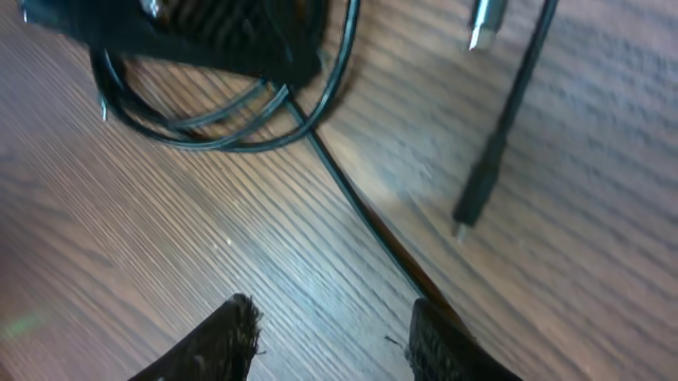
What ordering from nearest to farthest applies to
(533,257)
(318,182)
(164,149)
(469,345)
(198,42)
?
(469,345), (198,42), (533,257), (318,182), (164,149)

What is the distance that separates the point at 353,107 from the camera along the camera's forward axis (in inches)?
5.79

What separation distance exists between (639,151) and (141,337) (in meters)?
0.279

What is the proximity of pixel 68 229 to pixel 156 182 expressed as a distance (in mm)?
97

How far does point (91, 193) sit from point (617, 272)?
0.279 meters

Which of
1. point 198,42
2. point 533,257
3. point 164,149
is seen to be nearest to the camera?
point 198,42

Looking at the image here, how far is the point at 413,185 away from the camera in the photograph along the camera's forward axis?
0.143m

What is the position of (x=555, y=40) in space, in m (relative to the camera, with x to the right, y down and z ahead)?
(0.075, -0.051, 0.117)

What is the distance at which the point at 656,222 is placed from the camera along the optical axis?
0.375 feet

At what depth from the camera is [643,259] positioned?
117 mm

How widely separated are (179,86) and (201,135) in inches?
1.14

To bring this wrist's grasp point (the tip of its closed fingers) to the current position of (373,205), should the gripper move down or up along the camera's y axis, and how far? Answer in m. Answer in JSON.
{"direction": "up", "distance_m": 0.027}

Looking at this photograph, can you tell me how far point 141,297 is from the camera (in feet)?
0.720

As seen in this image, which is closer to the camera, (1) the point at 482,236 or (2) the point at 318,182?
(1) the point at 482,236

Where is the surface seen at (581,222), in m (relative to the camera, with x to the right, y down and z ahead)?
(0.088, 0.012, 0.122)

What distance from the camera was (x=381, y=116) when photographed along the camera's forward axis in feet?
0.470

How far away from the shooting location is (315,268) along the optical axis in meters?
0.167

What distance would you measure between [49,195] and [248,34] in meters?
0.216

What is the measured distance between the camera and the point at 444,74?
0.132m

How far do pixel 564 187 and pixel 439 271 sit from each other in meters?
0.057

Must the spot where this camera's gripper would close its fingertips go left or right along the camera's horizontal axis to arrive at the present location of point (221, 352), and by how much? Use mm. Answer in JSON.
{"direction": "left", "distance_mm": 22}

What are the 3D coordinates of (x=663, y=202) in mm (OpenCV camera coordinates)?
(108, 5, 113)

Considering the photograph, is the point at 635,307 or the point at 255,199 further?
the point at 255,199

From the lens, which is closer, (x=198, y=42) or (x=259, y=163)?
(x=198, y=42)

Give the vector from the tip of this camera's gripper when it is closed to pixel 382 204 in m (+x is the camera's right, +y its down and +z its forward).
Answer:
(0.021, -0.028, 0.054)

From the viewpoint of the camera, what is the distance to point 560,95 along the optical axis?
0.389 ft

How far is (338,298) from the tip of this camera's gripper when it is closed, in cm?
7.2
